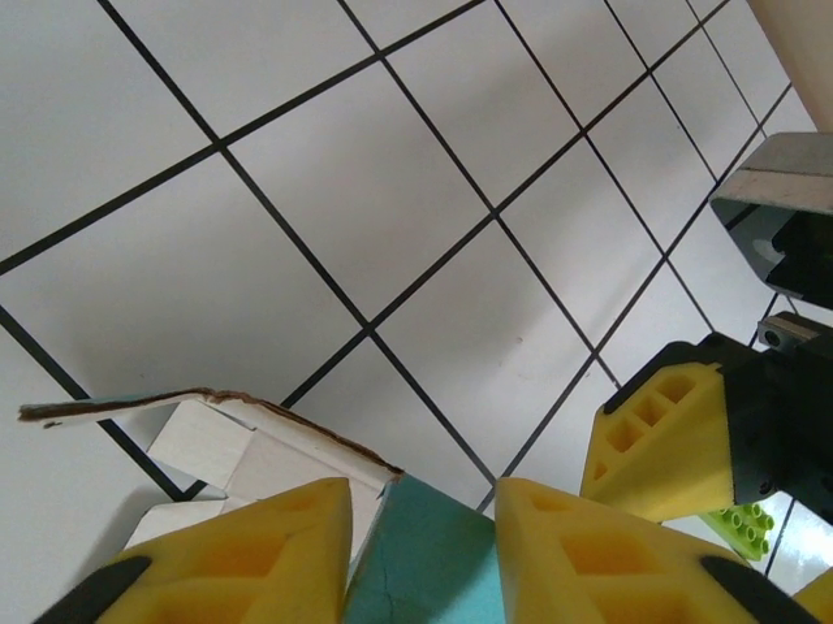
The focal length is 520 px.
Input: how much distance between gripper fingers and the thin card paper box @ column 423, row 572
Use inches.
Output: 0.5 in
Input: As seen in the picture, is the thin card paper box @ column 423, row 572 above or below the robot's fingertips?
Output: below
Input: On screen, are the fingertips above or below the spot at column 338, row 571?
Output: above
